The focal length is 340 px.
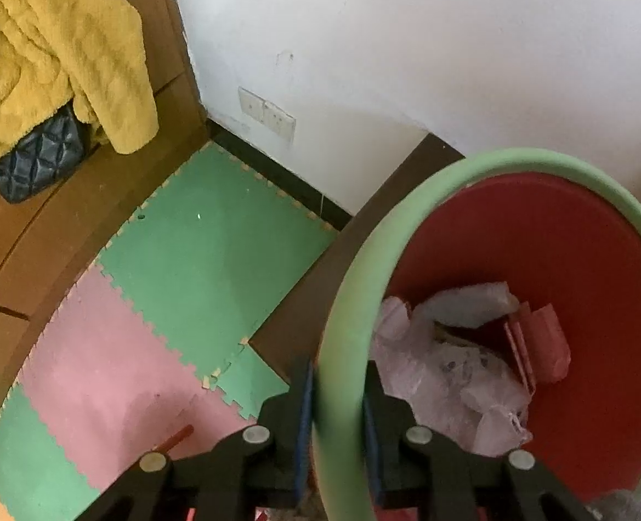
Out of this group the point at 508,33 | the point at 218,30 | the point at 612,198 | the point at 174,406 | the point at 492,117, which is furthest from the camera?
the point at 174,406

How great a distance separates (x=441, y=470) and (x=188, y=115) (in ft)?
3.39

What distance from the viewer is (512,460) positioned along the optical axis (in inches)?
2.37

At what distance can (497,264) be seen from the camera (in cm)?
24.7

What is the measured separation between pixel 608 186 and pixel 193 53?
34.97 inches

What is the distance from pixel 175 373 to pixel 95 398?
296 millimetres

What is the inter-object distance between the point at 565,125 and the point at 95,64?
2.270ft

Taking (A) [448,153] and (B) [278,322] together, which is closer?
(B) [278,322]

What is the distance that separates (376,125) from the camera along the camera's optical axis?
544 millimetres

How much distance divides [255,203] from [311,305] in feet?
2.26

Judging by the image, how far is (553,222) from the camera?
19.4 centimetres

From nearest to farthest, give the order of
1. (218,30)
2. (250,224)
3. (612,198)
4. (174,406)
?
(612,198) < (218,30) < (174,406) < (250,224)

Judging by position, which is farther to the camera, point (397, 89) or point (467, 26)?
point (397, 89)

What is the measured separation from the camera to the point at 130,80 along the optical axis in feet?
1.60

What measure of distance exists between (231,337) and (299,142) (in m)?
0.53

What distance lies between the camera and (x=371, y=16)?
1.195 feet

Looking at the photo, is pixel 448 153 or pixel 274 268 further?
pixel 274 268

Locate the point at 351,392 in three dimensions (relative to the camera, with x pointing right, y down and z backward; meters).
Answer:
(0.009, 0.040, -0.096)

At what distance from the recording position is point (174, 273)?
91.7cm

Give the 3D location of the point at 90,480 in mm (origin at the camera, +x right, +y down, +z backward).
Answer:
(-720, 656, -683)

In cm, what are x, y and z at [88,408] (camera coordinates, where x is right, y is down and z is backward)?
(-70.9, 42.9, -76.3)

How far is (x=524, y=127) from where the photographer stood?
34.8 centimetres

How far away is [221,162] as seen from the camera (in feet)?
3.43
